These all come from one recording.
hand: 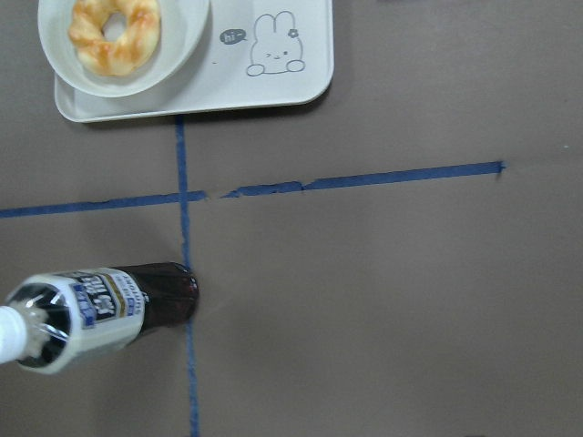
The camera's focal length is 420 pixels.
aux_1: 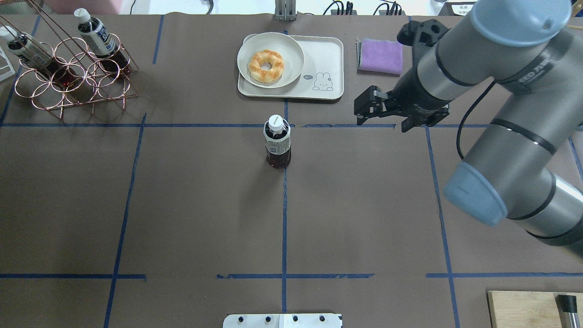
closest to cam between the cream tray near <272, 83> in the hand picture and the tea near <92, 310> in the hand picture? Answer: the tea
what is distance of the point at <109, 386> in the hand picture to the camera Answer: 44.6 cm
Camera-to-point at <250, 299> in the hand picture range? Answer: 41.8 cm
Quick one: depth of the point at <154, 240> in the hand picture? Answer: 44.4 cm
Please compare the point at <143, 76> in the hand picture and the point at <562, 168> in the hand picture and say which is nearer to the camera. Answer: the point at <562, 168> in the hand picture
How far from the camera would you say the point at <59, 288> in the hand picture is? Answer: 26.6 cm
